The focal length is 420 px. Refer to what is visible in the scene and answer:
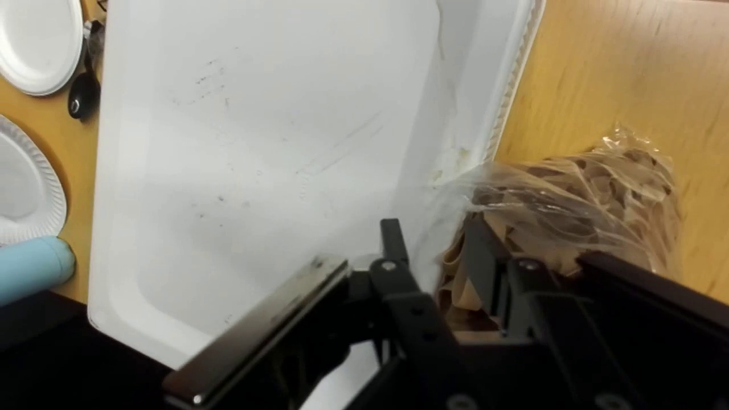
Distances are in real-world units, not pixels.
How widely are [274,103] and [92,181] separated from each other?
0.386 m

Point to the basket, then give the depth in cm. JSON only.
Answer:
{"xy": [285, 124], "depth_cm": 27.8}

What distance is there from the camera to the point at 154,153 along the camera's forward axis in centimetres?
30.8

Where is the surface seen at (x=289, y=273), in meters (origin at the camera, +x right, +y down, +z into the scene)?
(-0.053, 0.047, 0.294)

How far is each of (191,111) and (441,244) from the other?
0.196m

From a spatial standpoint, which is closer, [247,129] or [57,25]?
[247,129]

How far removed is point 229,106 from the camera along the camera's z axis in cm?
28.7

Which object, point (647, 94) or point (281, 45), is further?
point (647, 94)

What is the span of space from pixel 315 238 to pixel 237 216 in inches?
2.42

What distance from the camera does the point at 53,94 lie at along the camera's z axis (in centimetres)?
52.4

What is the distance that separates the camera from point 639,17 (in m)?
0.328

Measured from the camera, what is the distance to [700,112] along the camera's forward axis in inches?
12.91

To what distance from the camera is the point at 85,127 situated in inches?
20.42

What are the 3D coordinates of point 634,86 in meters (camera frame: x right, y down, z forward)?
(0.218, -0.097, 0.338)

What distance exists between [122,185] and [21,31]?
366 mm

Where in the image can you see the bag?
[575, 199]

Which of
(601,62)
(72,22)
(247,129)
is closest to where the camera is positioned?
(247,129)

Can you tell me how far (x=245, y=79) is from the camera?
28.1 cm

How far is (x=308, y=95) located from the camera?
0.270 meters
